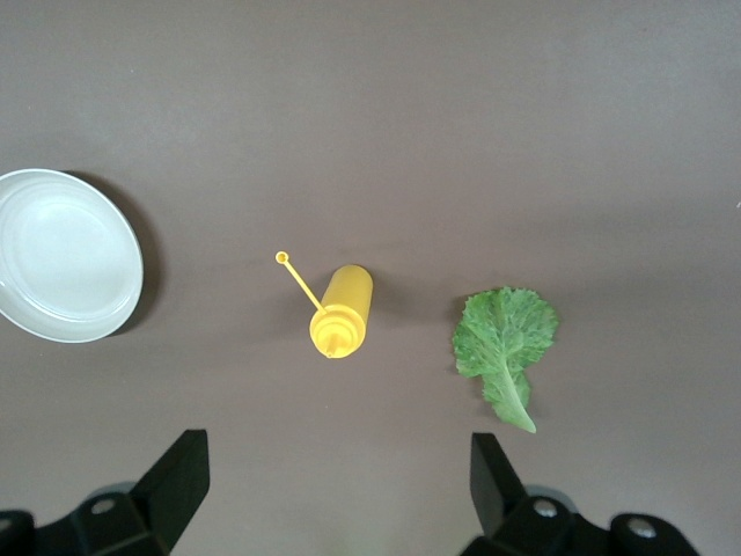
Along the gripper's pointing direction, the yellow squeeze bottle near (342, 311) lies ahead of the fingertips by 0.210 metres.
From the hand camera's perspective, the yellow squeeze bottle near (342, 311) is offset from the gripper centerline by 0.010 metres up.
The side offset from the fingertips to the green lettuce leaf near (504, 349) works out to 0.159 metres right.
With respect to the gripper tips, the lateral displacement of the yellow squeeze bottle near (342, 311) is 0.013 metres left.
The approach depth from the fingertips to the green lettuce leaf near (504, 349) is about 0.327 metres.
